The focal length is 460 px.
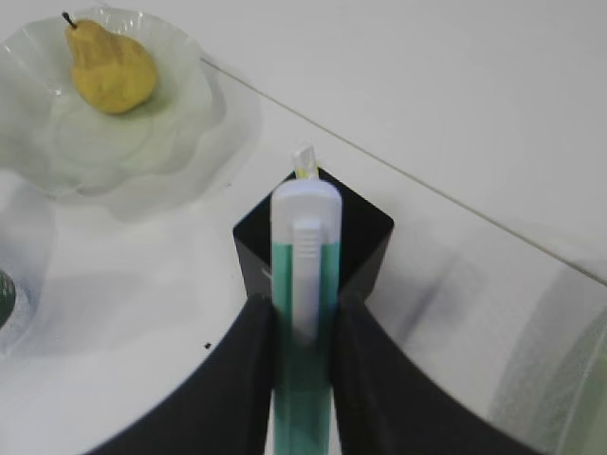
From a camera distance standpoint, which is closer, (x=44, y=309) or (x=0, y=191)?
(x=44, y=309)

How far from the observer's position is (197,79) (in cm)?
42.3

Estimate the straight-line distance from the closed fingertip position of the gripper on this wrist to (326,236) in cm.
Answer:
2.9

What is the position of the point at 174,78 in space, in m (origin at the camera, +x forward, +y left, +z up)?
(0.458, 0.129, 0.129)

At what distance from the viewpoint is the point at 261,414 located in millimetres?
89

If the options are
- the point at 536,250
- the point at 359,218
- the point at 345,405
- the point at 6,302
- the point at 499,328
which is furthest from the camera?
the point at 536,250

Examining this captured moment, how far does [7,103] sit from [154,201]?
17.0 centimetres

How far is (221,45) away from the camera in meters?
0.523

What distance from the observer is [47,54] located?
0.458m

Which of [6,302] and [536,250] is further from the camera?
[536,250]

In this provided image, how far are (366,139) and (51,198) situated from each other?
0.956 feet

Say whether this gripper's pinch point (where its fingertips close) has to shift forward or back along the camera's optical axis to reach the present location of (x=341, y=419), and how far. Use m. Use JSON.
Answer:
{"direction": "back", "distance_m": 0.018}

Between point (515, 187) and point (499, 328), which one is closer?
point (499, 328)

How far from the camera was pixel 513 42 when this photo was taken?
52.3 centimetres

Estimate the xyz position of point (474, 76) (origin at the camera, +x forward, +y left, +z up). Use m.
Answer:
(0.494, -0.179, 0.141)

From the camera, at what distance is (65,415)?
1.047 feet

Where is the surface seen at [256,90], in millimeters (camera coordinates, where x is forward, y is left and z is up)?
(487, 51, 125)

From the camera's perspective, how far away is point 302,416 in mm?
117

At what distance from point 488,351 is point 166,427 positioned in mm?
323

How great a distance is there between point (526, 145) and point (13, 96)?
1.595 feet

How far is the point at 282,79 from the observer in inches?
19.45

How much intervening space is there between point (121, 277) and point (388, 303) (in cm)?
21.2

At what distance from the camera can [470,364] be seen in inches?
13.19

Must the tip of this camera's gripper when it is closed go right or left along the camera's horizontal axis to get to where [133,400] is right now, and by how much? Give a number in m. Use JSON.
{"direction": "left", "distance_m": 0.118}

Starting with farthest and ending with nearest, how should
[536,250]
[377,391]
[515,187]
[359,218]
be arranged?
[515,187] > [536,250] > [359,218] > [377,391]

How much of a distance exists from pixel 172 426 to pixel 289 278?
0.142 feet

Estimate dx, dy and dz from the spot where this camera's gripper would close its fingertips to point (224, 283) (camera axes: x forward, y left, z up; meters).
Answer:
(0.248, 0.063, -0.033)
